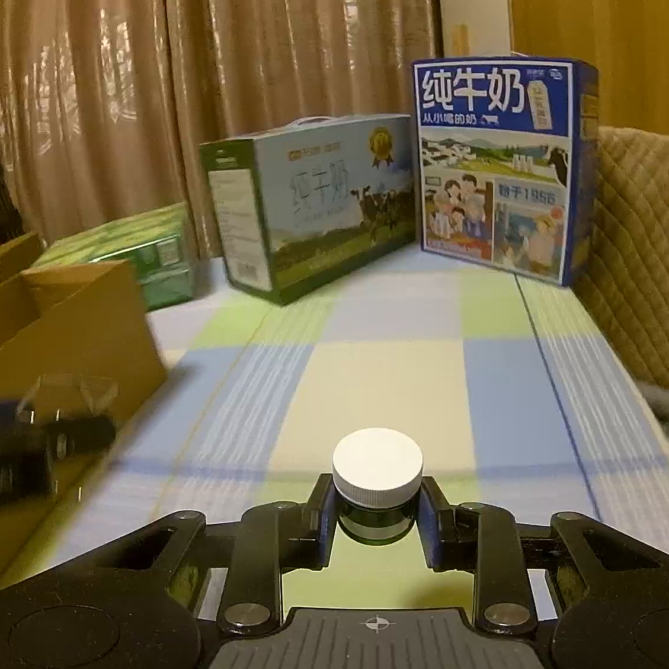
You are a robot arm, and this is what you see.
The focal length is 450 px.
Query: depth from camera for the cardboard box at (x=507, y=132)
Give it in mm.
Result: 447 mm.
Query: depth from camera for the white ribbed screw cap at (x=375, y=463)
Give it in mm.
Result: 129 mm.
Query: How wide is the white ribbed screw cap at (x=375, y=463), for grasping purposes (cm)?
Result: 2.6 cm.
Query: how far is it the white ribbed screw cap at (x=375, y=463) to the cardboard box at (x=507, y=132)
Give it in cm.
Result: 47.2 cm.
